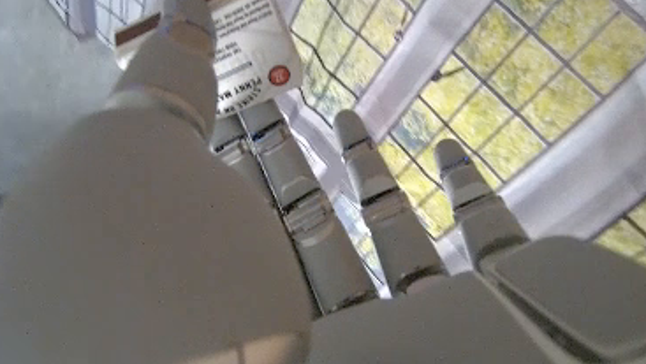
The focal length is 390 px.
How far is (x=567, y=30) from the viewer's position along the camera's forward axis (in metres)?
0.469

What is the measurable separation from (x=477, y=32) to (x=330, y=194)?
325 millimetres

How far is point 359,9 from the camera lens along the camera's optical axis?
571 mm

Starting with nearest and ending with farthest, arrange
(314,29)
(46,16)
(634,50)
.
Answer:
(634,50) < (314,29) < (46,16)

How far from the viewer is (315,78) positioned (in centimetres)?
64.8

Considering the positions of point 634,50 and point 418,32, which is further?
point 418,32

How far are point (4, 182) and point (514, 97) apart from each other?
1.501 m

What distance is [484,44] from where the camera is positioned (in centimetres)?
50.5

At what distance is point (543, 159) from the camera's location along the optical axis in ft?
1.675

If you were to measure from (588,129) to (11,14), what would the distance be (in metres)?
1.246

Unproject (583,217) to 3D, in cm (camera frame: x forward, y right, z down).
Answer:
(51.5, 33.0, 4.3)

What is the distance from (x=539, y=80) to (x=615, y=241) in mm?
215

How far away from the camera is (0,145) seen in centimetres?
116.7

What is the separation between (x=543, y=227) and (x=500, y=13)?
258 millimetres

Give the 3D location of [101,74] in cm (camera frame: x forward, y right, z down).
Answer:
(130.7, -74.9, -32.8)

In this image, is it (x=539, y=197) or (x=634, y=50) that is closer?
(x=634, y=50)

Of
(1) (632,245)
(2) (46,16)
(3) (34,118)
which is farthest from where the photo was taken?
(3) (34,118)

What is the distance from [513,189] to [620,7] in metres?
0.210

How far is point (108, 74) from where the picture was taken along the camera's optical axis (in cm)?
132.8

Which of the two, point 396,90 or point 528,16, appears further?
point 396,90

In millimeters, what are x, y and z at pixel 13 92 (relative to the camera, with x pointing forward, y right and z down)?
(1096, -888, -234)

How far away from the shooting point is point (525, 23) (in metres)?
0.483

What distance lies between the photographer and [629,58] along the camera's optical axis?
1.501 ft
